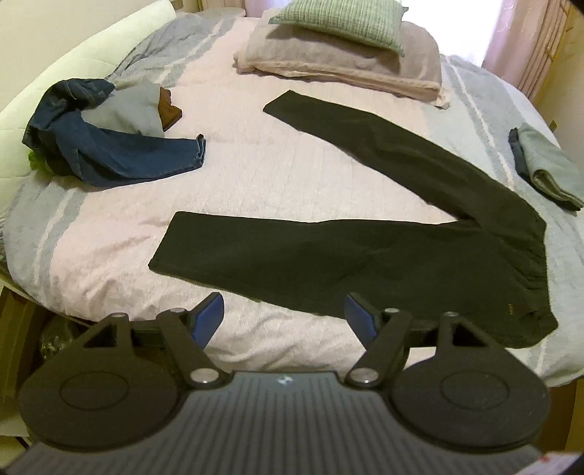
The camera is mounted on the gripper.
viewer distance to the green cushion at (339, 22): 0.603 meters
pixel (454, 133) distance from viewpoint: 0.639 meters
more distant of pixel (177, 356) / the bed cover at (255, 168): The bed cover at (255, 168)
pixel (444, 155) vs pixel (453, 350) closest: Pixel (453, 350)
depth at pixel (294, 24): 0.649 meters
